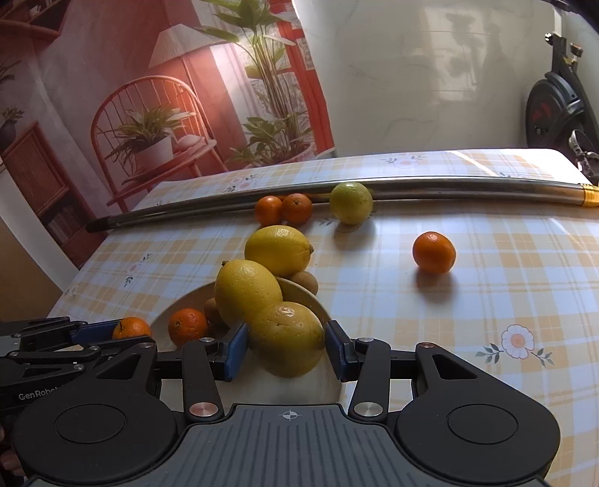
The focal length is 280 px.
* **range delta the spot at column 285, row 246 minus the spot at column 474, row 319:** 0.064 metres.
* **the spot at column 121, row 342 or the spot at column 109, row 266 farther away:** The spot at column 109, row 266.
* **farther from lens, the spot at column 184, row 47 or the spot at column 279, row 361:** The spot at column 184, row 47.
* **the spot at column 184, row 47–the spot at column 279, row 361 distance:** 1.029 metres.
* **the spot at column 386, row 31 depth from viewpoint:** 0.872 metres.
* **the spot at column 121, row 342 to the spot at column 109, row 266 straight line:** 0.333 metres.
